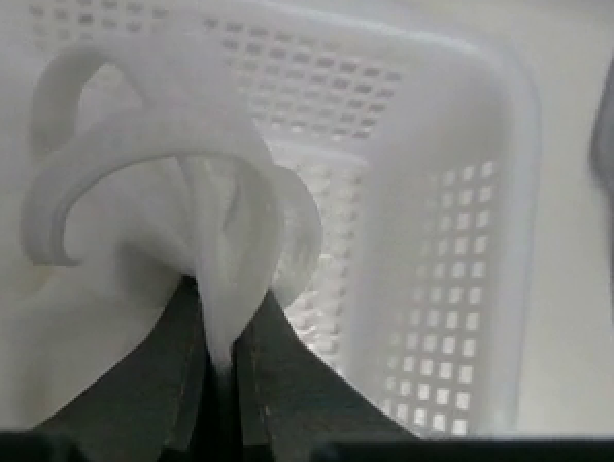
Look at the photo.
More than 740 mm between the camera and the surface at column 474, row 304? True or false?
False.
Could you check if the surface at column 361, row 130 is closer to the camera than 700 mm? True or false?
True.
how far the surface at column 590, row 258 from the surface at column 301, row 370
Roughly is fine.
374 mm.
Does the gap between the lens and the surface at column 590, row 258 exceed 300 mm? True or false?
True.
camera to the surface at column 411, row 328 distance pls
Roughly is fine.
370 mm.
